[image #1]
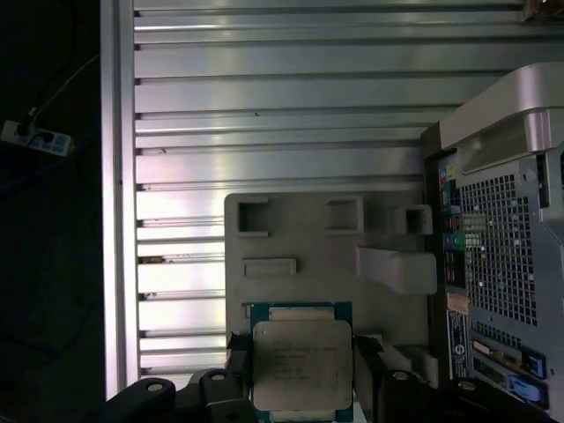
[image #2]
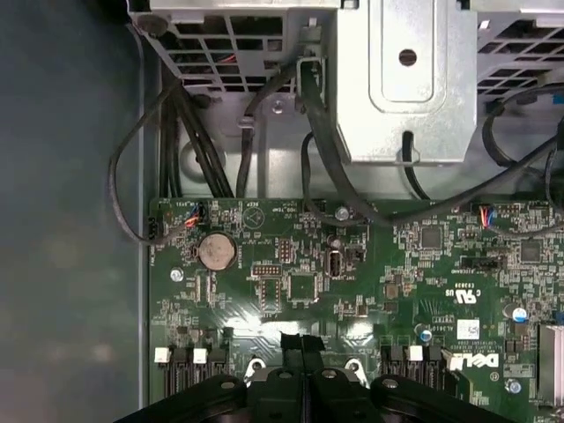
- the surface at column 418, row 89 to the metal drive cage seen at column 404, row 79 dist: 0.6 centimeters
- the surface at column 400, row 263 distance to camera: 20.4 centimeters
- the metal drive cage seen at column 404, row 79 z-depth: 11.9 centimeters
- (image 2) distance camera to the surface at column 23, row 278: 10.7 centimeters
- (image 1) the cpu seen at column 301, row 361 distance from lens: 14.8 centimeters
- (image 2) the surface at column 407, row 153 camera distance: 12.0 centimeters
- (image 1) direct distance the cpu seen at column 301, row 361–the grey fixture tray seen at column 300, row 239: 22.9 centimeters
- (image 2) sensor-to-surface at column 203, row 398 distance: 9.7 centimeters
